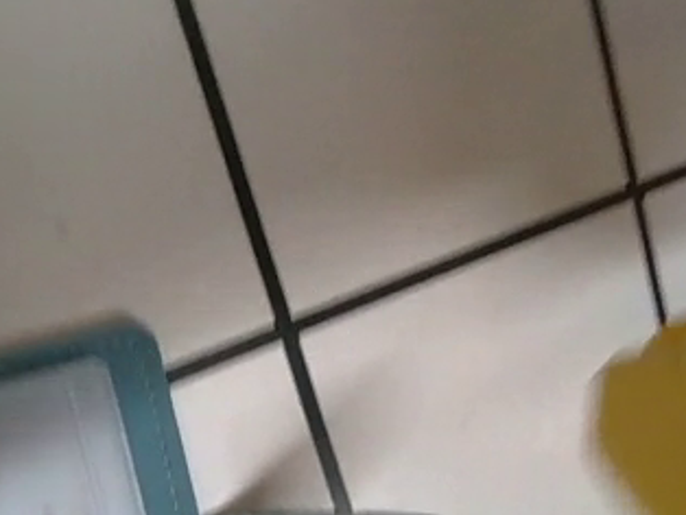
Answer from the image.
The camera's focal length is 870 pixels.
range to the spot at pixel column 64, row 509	0.148 m.
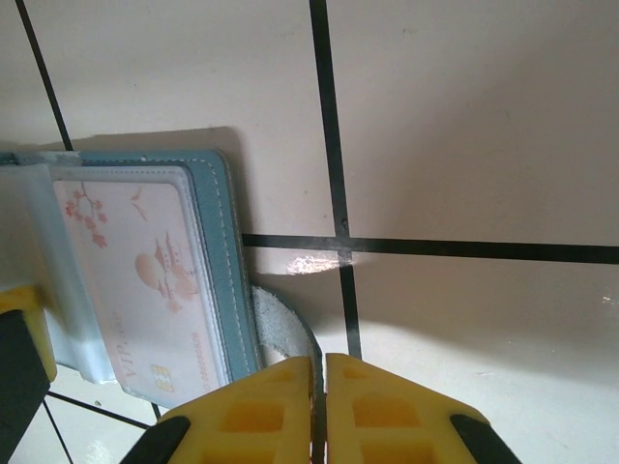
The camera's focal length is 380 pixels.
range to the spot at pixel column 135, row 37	0.105 m.
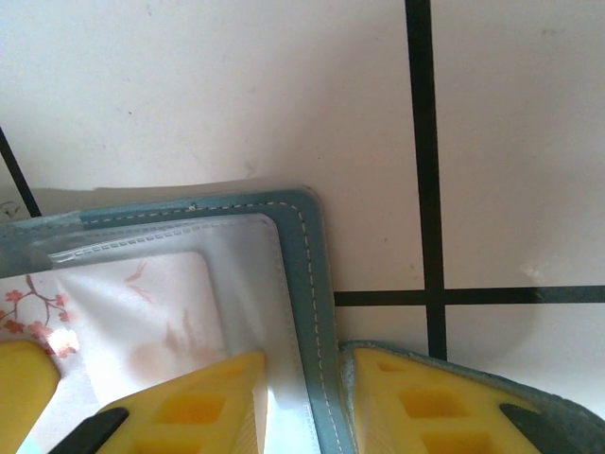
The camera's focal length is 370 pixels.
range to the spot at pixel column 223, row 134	0.077 m.
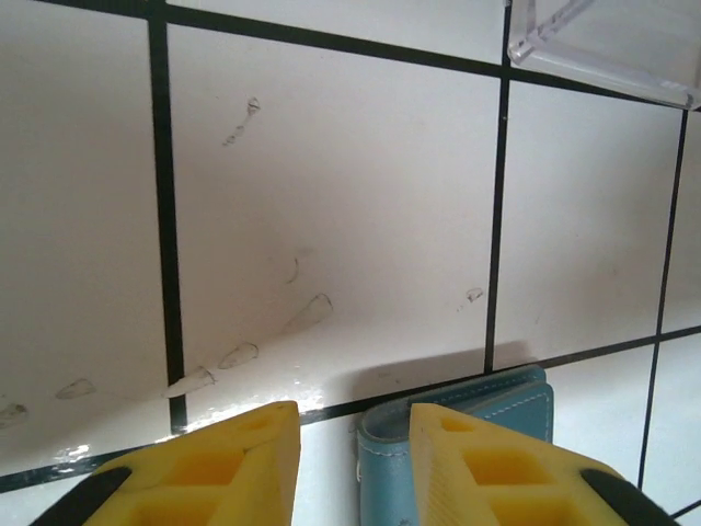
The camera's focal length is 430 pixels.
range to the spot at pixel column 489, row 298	0.144 m.
